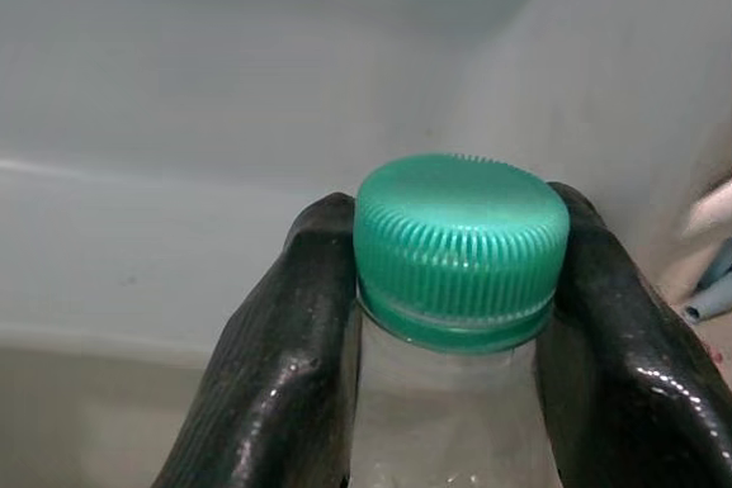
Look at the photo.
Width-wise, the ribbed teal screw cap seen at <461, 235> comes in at 2.8 centimeters.
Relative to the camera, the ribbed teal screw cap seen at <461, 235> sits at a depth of 6.4 centimeters.
